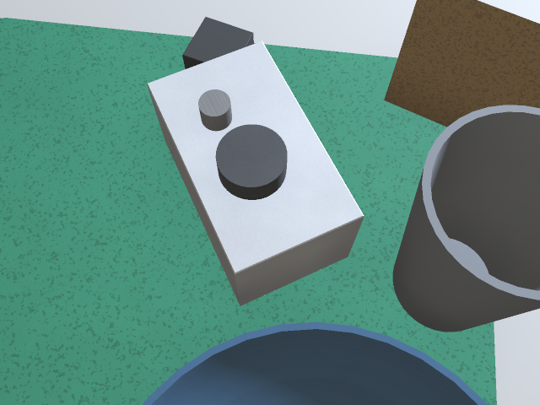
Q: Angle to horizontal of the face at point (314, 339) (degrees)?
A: 55 deg
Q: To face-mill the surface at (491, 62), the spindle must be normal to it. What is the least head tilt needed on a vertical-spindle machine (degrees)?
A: 90 deg
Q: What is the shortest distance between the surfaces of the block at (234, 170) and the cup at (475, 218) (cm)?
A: 1.8 centimetres
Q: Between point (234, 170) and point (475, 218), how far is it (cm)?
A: 11.9 centimetres
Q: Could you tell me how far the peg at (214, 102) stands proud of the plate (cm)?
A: 1.2 centimetres
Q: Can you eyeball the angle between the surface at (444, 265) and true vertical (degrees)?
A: 6 deg
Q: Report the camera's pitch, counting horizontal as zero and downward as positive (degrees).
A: 66 deg
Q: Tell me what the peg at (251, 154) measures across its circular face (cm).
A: 3.0 centimetres
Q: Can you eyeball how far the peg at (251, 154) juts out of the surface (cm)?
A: 1.3 centimetres
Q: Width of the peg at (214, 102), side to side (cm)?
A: 1.4 centimetres
